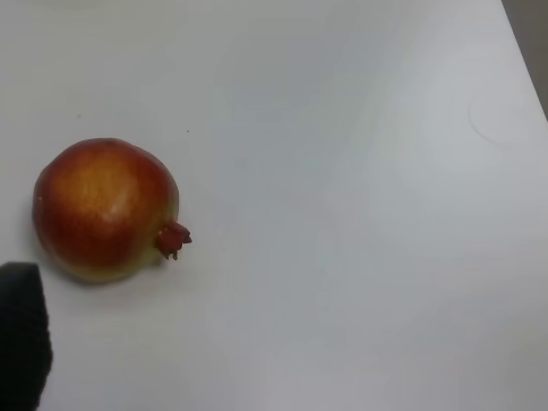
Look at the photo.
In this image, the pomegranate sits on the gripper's left.
